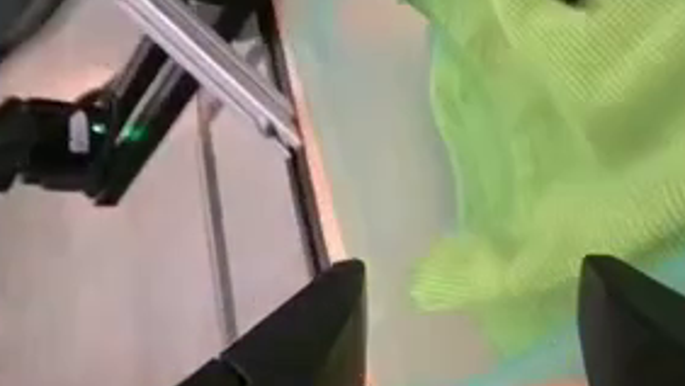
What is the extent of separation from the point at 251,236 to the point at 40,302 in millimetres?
2138

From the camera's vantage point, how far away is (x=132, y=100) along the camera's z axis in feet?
2.00

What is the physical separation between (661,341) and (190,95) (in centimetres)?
50.5

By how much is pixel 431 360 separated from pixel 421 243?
0.162ft

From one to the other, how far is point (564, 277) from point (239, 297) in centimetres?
213.1

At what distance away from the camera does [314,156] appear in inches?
16.63

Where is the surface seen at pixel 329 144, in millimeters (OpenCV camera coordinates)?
(-6, -26, 412)

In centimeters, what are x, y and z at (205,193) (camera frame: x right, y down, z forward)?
(-43.3, -0.2, 255.2)

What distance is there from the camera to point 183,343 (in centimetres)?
257.5

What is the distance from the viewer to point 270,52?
470 mm

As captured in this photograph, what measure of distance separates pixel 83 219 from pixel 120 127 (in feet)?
10.15

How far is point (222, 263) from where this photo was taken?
2408 mm

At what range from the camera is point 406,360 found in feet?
1.13

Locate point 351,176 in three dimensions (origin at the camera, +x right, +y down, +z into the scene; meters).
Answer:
(0.005, -0.009, 0.392)

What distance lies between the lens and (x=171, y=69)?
1.817 ft

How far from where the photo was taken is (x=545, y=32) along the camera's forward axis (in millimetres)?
221

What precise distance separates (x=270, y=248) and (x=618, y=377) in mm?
2093

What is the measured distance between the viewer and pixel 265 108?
43.7cm
